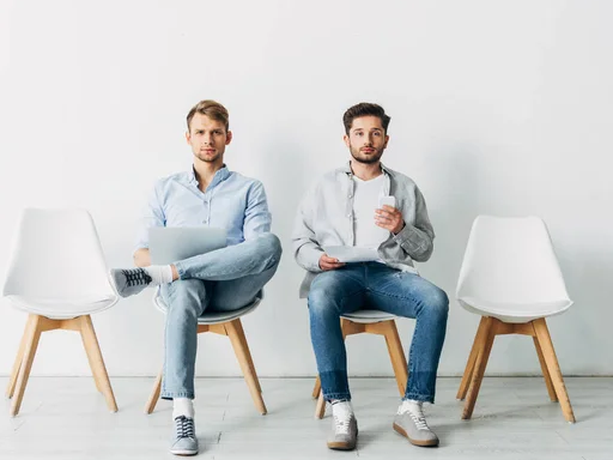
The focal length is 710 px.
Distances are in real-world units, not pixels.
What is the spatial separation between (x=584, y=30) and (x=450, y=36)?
0.63 metres

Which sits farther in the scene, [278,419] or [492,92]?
[492,92]

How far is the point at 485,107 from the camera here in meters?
3.31

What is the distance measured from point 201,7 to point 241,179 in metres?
0.93

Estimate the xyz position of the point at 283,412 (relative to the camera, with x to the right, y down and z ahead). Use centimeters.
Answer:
(-9, 71, 273)

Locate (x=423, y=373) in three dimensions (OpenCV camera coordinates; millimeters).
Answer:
(395, 484, 2388)

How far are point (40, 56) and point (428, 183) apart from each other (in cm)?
189

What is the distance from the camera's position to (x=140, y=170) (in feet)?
10.8

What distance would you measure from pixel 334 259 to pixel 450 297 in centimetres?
93

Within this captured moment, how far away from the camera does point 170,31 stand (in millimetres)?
3256

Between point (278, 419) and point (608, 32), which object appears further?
point (608, 32)

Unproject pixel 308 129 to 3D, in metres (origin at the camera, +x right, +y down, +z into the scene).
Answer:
(0.01, -0.47, 3.28)

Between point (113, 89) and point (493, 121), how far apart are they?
70.1 inches

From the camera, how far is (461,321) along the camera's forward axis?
3.35 m

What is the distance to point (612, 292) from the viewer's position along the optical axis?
3.38 metres

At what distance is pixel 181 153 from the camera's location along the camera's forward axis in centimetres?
328

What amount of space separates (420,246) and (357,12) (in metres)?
1.23

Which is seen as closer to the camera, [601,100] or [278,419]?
[278,419]

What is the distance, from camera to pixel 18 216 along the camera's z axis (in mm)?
3125

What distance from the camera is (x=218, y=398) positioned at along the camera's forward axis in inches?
116

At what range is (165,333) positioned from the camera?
236cm
